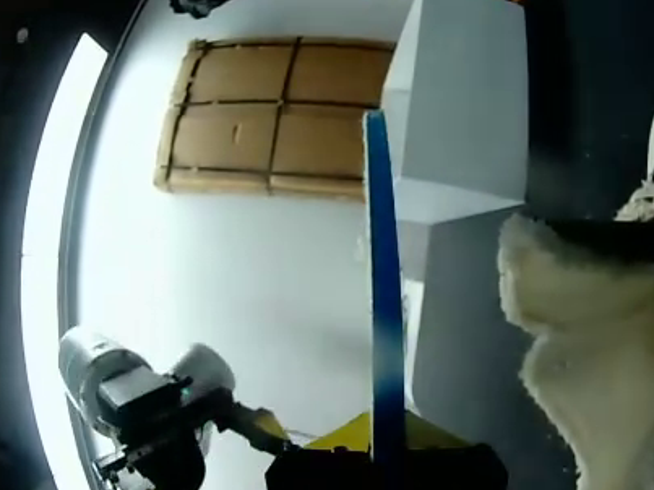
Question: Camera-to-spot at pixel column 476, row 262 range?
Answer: 0.44m

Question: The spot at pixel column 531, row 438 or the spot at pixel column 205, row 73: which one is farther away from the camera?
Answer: the spot at pixel column 205, row 73

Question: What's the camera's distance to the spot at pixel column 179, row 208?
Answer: 1.58m

